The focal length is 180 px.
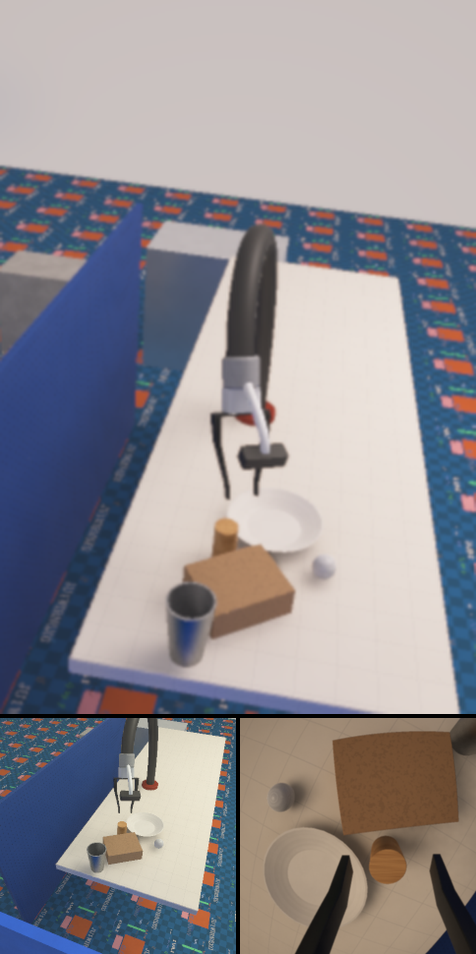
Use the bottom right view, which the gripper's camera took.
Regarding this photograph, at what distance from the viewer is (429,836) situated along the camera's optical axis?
0.235 m

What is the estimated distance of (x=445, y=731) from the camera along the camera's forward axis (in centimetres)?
20.1

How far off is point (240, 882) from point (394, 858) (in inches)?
11.87

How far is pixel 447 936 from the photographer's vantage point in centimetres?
60.1

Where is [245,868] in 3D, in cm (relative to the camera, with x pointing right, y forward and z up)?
(-21.3, 28.3, -5.5)

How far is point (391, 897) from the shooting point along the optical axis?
261 millimetres

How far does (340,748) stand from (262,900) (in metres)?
0.292

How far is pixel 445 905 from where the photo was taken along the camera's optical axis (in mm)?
61

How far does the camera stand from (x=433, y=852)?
0.239m

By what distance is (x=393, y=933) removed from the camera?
27.6 cm

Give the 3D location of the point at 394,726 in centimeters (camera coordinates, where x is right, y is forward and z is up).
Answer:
(4.2, 21.0, 15.2)

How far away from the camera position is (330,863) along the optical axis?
255 mm

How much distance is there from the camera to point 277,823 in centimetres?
25.7

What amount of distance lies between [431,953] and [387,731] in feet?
2.795

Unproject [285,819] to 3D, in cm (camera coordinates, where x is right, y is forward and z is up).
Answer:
(-11.0, 25.4, 2.5)
